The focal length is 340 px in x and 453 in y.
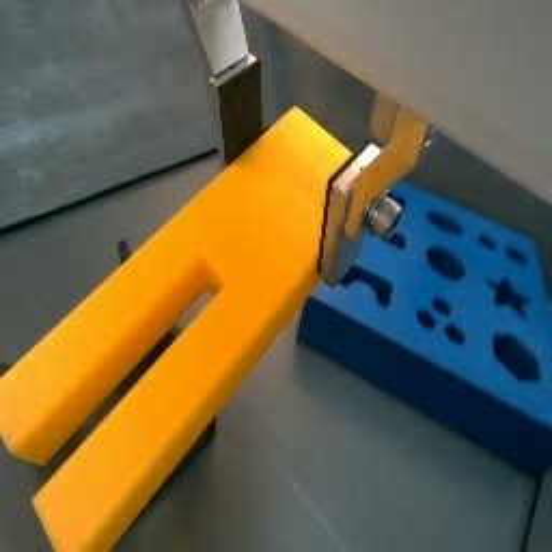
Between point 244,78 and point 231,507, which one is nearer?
point 244,78

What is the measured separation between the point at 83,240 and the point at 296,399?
270 mm

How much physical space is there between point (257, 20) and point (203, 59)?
56.8 centimetres

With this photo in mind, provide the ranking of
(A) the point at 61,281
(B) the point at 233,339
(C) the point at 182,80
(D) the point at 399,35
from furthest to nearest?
(C) the point at 182,80, (A) the point at 61,281, (B) the point at 233,339, (D) the point at 399,35

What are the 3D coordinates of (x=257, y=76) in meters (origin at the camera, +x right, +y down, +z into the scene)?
(-0.005, -0.059, 0.133)

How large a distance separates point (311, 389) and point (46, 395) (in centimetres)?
23.8

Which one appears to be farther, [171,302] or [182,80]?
[182,80]

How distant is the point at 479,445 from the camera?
0.985 feet

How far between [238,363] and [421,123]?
0.243 feet

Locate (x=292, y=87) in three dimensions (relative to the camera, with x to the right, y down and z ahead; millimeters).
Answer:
(42, -265, 627)

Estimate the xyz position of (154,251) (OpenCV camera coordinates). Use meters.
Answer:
(-0.043, -0.007, 0.125)

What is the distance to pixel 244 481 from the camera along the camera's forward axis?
254mm

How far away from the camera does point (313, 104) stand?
606 mm

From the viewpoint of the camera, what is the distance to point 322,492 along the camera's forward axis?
0.844ft

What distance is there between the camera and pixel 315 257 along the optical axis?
125mm

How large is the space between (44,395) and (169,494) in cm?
16.5

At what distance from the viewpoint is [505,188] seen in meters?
0.448

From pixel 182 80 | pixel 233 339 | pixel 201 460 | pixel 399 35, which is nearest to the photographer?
pixel 399 35

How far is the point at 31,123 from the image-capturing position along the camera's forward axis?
15.08 inches

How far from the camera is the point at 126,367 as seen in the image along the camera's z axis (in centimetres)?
11.8

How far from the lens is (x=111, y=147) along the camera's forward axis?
0.431m

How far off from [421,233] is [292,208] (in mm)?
309
